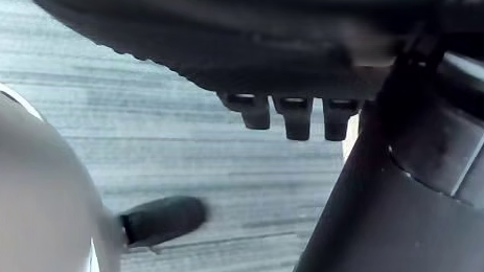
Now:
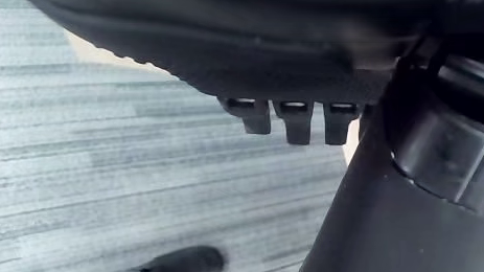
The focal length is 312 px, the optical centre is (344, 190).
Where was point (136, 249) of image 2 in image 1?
[118, 192]
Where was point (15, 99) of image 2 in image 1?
[23, 26]
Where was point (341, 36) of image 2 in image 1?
on the gripper
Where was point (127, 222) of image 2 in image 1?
[113, 164]
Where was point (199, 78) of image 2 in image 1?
on the gripper
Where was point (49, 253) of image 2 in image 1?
hidden
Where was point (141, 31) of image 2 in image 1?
on the gripper
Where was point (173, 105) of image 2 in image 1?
hidden
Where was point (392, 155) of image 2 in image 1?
on the gripper
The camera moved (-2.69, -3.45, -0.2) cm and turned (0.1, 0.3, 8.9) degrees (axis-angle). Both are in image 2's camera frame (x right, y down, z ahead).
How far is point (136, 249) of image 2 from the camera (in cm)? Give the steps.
Match in image 1: (118, 192)
Lens distortion: small
With the camera's turn undone = (118, 192) rotated by (-0.1, -0.3, -8.9) degrees = (119, 228)
Shift in y = 228 - 249 = -21 px
Pixels from centre = 228 - 190 = 38 px
Depth = (focal length · move down - pixels from centre · move ahead) / shift = (312 · (-3.45) - 38 · (-0.2)) / (-21) = (-1076.4 - (-7.6)) / (-21) = -1068.8 / (-21) = 50.9 cm
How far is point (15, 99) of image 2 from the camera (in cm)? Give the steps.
Match in image 1: (23, 26)
Lens distortion: too large to triangulate
Depth ≈ 49.1 cm
